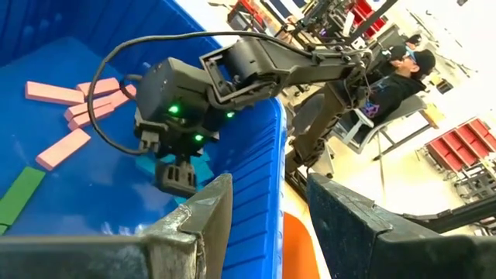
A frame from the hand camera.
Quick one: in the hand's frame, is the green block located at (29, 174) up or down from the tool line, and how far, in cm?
6 cm down
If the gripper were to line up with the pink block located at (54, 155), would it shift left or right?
left
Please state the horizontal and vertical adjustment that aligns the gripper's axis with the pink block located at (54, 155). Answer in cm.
23 cm left and 5 cm down
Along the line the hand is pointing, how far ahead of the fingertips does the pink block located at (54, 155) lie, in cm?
16 cm
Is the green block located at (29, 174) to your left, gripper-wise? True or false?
true
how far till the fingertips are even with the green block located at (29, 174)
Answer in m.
0.13 m
